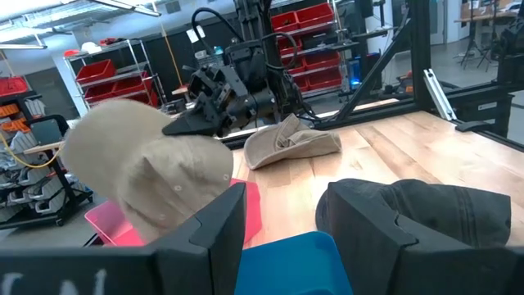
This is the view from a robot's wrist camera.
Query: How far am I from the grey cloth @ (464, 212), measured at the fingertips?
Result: 27.2 centimetres.
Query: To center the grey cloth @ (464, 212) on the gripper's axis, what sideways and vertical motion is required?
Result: Right: 20.4 centimetres, then down: 10.4 centimetres.
